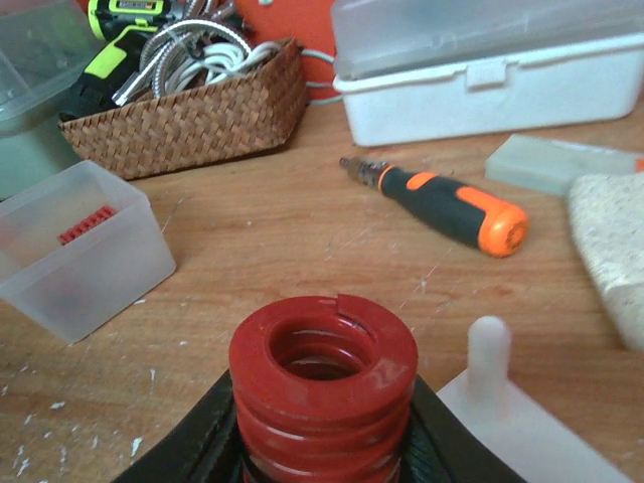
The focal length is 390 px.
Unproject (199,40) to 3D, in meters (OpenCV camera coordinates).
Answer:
(-0.138, -0.231, 0.451)

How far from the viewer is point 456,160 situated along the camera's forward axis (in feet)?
1.155

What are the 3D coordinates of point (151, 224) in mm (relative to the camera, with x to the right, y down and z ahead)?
(-123, -11, 288)

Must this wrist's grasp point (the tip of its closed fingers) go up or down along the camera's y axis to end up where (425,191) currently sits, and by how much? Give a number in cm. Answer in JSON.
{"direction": "up", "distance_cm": 6.6}

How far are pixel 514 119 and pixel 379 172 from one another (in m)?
0.144

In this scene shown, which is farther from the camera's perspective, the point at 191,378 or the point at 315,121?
the point at 315,121

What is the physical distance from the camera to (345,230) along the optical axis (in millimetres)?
312

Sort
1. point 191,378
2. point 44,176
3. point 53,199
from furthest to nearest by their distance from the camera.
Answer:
point 44,176 → point 53,199 → point 191,378

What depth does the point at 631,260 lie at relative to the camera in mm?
203

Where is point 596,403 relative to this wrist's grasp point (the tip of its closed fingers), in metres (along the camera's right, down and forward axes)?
(0.124, 0.041, 0.079)

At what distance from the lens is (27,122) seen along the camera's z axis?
42.8 cm

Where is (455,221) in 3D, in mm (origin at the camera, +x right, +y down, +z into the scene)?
(88, -11, 251)

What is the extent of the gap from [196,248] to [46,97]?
0.952ft

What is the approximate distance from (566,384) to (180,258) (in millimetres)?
285

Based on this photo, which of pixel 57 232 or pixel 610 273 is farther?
pixel 57 232

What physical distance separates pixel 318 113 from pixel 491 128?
0.745 ft

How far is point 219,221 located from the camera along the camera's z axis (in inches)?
14.39

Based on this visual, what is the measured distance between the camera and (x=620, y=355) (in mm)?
188

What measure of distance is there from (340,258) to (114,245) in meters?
0.160

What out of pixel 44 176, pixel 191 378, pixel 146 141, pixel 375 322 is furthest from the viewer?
pixel 44 176

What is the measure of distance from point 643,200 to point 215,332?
27.9 centimetres

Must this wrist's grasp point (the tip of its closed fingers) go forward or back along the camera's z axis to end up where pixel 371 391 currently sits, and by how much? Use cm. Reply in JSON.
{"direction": "back", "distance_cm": 4.4}

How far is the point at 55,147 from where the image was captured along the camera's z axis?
0.463 m

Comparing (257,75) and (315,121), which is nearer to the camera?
(257,75)

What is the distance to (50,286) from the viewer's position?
251 millimetres

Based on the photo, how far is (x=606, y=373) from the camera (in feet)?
0.600

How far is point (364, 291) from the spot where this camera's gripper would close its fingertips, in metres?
0.166
